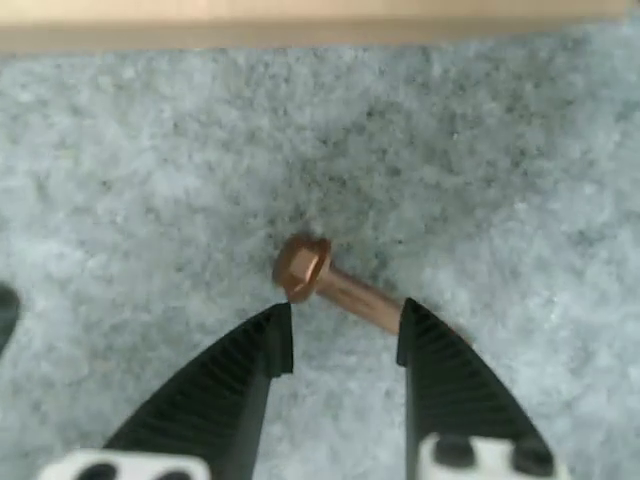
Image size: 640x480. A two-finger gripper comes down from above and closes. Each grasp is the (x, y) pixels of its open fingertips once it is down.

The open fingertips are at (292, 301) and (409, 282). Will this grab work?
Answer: No

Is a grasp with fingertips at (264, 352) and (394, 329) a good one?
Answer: No

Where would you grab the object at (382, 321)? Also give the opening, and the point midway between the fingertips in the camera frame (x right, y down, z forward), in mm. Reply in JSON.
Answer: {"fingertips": [[298, 350], [353, 179]], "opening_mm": 59, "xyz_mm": [2, 9, 142]}

